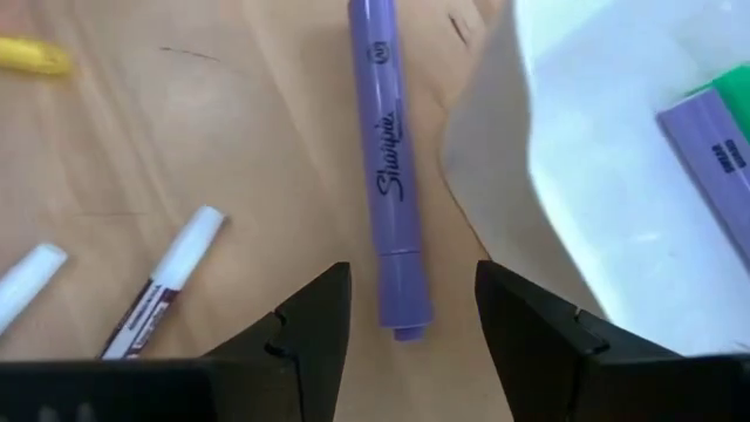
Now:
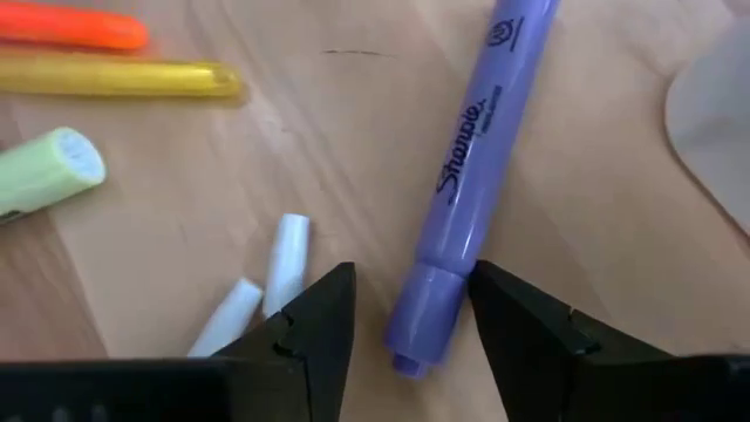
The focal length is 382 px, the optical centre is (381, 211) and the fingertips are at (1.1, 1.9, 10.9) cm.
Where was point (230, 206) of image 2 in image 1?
[49, 179]
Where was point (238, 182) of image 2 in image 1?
[60, 156]
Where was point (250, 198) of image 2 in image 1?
[68, 174]
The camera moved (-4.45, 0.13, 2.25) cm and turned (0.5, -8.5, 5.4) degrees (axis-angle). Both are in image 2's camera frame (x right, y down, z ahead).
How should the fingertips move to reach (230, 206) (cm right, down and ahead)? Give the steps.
In image 1: (49, 179)
Lens distortion: small
Corrected for the turn = (49, 179) rotated by (-0.5, 8.5, -5.4) degrees = (137, 211)
Shift in x = 137 - 230 = -93 px
Pixels from centre = 137 - 381 = -244 px
Depth = (focal length * move right - pixels from centre * move ahead) / shift = (382 * (-4.45) - (-244) * 2.25) / (-93) = (-1699.9 - (-549)) / (-93) = -1150.9 / (-93) = 12.4 cm
Right of the camera = (x - centre x) * depth / focal length = (230 - 381) * 12.4 / 382 = -4.9 cm
Down from the camera = (y - centre y) * depth / focal length = (206 - 211) * 12.4 / 382 = -0.2 cm
From the fingertips = (right, down, depth) - fingertips = (-4.9, -0.2, 12.4) - (1.1, 1.9, 10.9) = (-6.0, -2.1, 1.5) cm
Would closing now pinch that exact spot? no
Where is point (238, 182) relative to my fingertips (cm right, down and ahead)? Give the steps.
In image 1: (60, 156)
Lens distortion: small
Corrected for the turn = (60, 156) rotated by (-0.5, 8.5, -5.4) degrees = (144, 190)
Shift in x = 144 - 238 = -94 px
Pixels from centre = 144 - 381 = -237 px
Depth = (focal length * move right - pixels from centre * move ahead) / shift = (382 * (-4.45) - (-237) * 2.25) / (-94) = (-1699.9 - (-533.25)) / (-94) = -1166.65 / (-94) = 12.4 cm
Right of the camera = (x - centre x) * depth / focal length = (238 - 381) * 12.4 / 382 = -4.6 cm
Down from the camera = (y - centre y) * depth / focal length = (182 - 211) * 12.4 / 382 = -0.9 cm
From the fingertips = (right, down, depth) - fingertips = (-4.6, -0.9, 12.4) - (1.1, 1.9, 10.9) = (-5.7, -2.8, 1.5) cm
Would closing now pinch that exact spot? no
